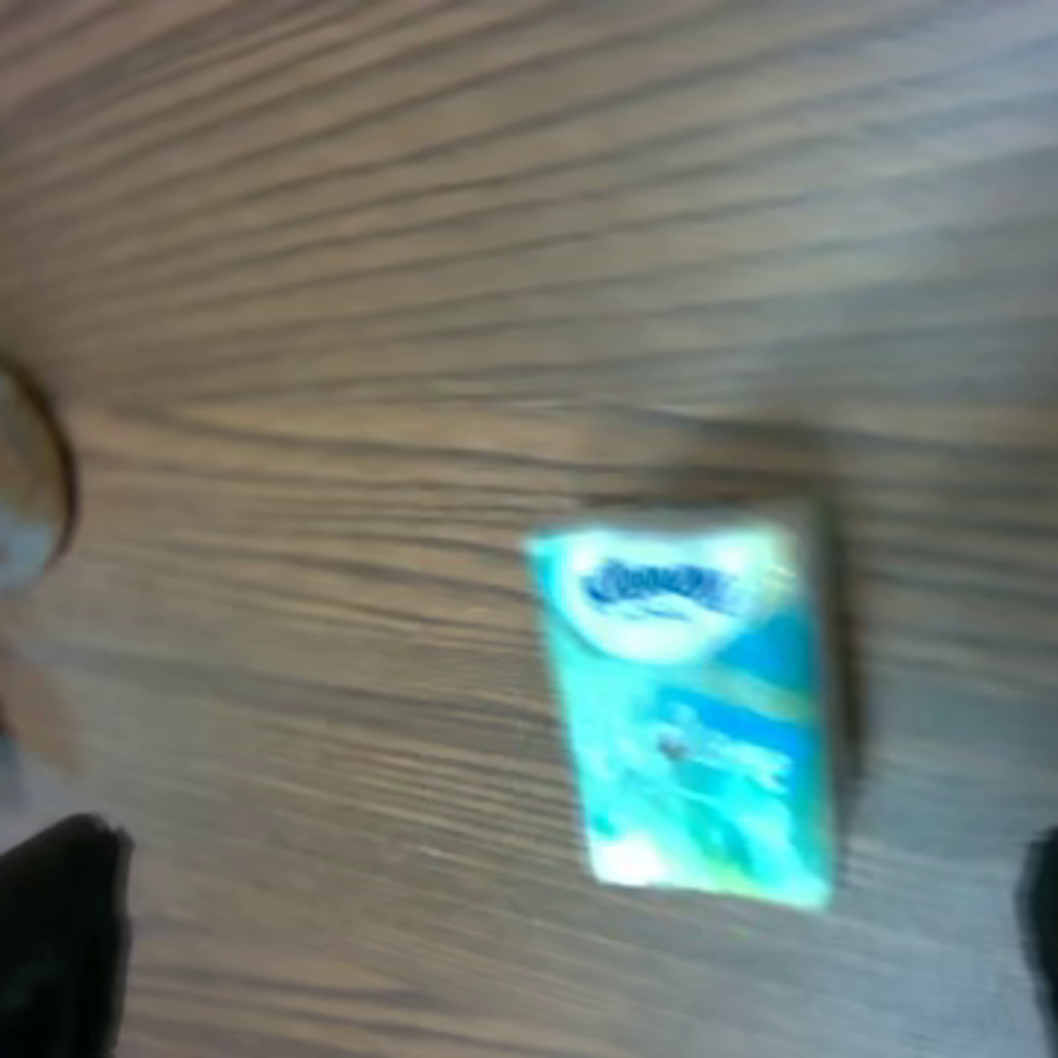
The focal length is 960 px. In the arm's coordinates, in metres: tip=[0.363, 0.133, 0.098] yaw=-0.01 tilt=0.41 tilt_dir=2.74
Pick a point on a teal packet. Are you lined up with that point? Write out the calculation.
Teal packet: pixel (677, 592)
Going straight down, the gripper lands at: (769, 619)
Offset right in the image ≈ -0.017 m
Offset up in the image ≈ 0.003 m
Image right, in the arm's axes = (cos(yaw), sin(yaw)) = (cos(-0.01), sin(-0.01)) = (1.000, -0.010)
Image up, in the arm's axes = (-sin(yaw), cos(yaw)) = (0.010, 1.000)
Move = offset right * image right + offset up * image up = -0.017 * (1.000, -0.010) + 0.003 * (0.010, 1.000) = (-0.017, 0.003) m
Goal = tip + move = (0.363, 0.133) + (-0.017, 0.003) = (0.346, 0.136) m
Distance to move = sqrt((-0.017)^2 + 0.003^2) = 0.017 m
Lined up (within 0.02 m)? 0.017 < 0.02, so yes
